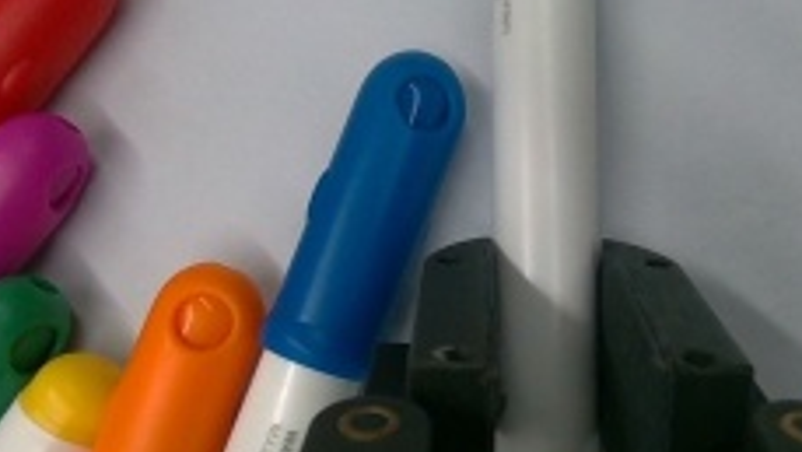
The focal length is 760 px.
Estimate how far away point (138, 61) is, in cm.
13.0
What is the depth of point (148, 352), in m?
0.109
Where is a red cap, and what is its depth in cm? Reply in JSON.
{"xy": [29, 29], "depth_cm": 12.2}
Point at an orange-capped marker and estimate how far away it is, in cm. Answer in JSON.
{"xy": [187, 373], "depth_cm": 10.8}
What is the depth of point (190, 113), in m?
0.127
